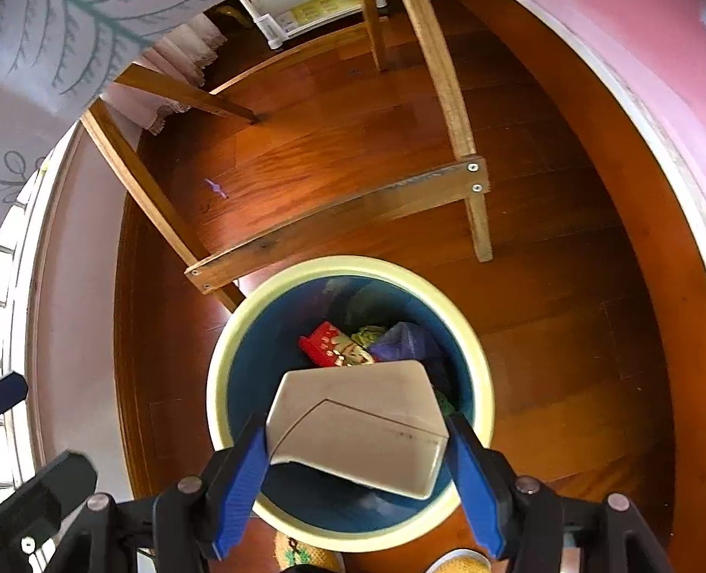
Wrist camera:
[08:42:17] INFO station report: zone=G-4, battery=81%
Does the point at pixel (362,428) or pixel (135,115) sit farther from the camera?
Pixel (135,115), I'd say.
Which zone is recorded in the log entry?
The recorded zone is G-4.
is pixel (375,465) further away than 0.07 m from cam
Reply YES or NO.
YES
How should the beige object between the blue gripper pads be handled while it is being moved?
It should be held with a firm, even grip and moved slowly so that it does not slip from the pads.
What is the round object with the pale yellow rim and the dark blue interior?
It is a waste bin.
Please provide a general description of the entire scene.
A gripper with blue pads holds a beige, angular object above a round bin that contains a red packet and other colourful items. The bin stands on a reddish-brown wooden floor beside a wooden frame with legs and a crossbar. A pale patterned fabric is visible at the upper left, and a pink surface is visible at the upper right.
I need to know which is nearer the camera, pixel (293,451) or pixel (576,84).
Pixel (293,451) is nearer the lens.
